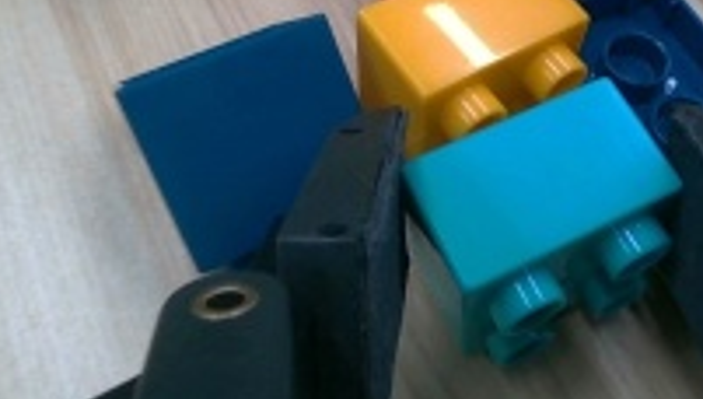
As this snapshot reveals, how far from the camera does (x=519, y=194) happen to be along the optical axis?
86 mm

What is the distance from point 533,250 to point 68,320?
0.253 ft

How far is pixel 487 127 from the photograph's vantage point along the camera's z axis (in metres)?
0.092

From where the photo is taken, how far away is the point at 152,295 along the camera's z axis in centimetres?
12.8

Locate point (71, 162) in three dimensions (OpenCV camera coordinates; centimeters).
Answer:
(-4.7, -0.7, 14.0)

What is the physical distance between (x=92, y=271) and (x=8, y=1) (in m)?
0.063

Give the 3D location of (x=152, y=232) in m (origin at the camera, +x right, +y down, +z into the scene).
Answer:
(-0.032, 0.005, 0.133)

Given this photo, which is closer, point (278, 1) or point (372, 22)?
point (372, 22)

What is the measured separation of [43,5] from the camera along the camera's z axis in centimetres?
15.8

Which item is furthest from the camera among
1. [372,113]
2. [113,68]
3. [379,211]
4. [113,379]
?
[113,68]

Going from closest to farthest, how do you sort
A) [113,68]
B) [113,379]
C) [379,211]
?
1. [379,211]
2. [113,379]
3. [113,68]

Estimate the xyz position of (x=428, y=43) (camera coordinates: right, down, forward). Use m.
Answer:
(0.010, -0.019, 0.093)

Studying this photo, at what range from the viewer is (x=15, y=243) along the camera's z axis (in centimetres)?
13.3

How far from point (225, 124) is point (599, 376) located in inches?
2.71

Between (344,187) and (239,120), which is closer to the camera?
(344,187)

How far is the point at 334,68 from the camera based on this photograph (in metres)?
0.108

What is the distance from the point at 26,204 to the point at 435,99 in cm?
7.9

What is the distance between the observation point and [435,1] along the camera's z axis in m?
0.098

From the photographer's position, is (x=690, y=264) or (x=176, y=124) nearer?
(x=690, y=264)

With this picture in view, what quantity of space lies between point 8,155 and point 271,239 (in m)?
0.062

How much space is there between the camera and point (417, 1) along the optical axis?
0.329 feet

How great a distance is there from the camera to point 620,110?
89 mm

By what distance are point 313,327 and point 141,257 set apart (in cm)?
6.6
